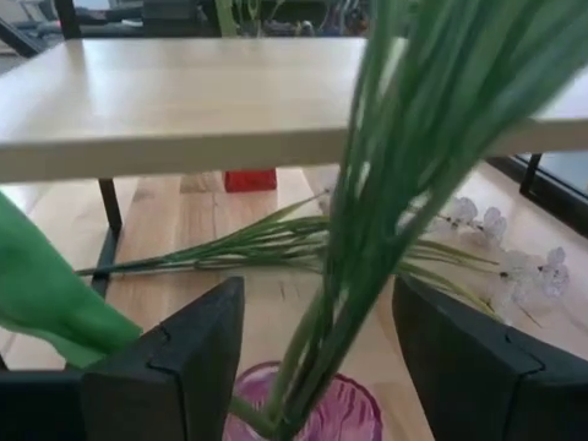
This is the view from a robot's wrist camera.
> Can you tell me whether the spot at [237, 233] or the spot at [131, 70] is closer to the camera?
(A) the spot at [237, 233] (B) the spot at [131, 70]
B
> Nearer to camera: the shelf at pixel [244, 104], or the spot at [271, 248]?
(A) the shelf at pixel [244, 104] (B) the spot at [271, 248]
A
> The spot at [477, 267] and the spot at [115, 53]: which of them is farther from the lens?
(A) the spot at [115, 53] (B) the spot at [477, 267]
B
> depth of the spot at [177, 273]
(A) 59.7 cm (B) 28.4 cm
B
